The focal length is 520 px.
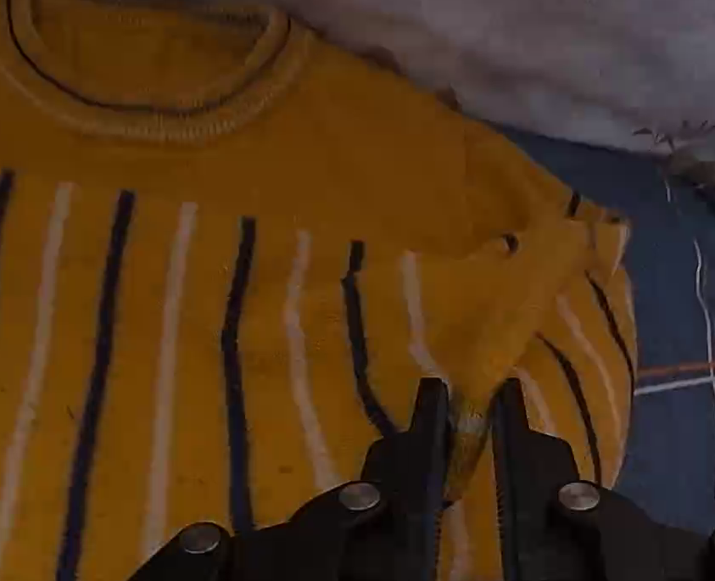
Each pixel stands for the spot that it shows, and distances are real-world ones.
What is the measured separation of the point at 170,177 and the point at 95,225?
3.4cm

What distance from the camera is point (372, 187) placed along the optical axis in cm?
21.7

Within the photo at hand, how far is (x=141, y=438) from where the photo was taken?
5.55 inches

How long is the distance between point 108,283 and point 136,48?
101 millimetres

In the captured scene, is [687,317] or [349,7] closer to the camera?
[349,7]

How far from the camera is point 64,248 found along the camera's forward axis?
15.6cm

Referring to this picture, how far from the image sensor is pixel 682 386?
270 mm

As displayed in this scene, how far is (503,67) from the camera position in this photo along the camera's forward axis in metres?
0.234

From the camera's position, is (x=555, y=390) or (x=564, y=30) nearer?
(x=555, y=390)

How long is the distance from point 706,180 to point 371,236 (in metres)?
0.361

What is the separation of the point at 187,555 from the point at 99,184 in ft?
0.449

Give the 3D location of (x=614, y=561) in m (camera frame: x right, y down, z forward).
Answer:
(0.035, 0.041, 0.062)

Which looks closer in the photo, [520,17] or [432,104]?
[520,17]

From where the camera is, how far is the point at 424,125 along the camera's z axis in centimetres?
23.3

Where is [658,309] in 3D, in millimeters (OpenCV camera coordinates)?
(182, 14, 281)

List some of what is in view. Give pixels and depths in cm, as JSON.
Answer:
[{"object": "yellow knitted sweater", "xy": [95, 281], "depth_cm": 15.8}]

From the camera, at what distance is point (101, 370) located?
0.147 m

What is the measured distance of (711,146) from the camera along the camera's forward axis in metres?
0.343
